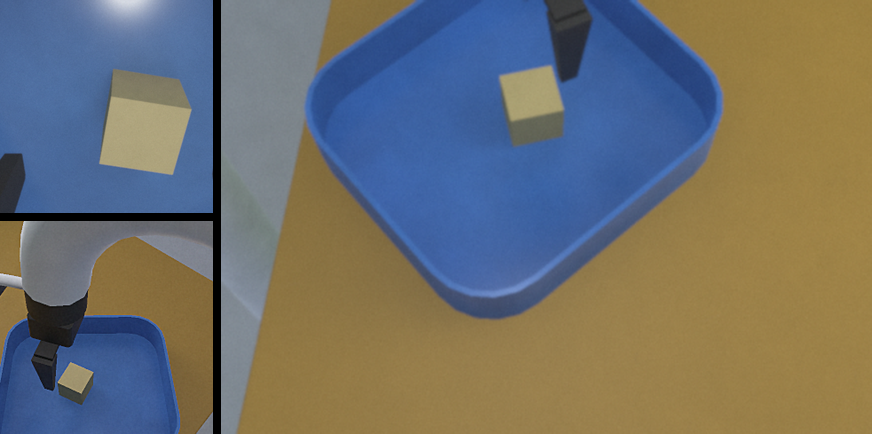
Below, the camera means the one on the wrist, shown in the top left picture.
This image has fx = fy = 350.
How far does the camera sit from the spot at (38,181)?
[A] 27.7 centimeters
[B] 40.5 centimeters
A
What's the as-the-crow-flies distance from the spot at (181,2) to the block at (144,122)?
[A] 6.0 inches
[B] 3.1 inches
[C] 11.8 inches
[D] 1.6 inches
B
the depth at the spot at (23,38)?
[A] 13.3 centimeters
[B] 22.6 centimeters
B
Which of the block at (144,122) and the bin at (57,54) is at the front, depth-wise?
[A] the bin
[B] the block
B
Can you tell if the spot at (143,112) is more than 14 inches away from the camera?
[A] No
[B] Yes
A
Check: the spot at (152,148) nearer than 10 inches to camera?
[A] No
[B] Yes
B
